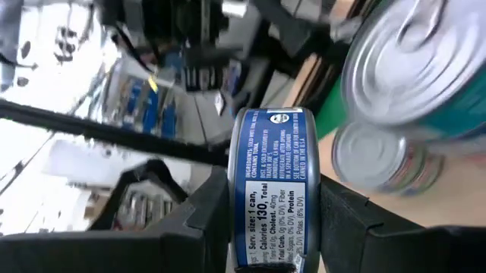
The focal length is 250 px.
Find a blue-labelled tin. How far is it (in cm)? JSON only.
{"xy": [272, 189], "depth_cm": 8.9}
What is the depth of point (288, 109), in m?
0.11
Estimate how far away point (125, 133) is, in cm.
59.1
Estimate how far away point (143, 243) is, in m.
0.04
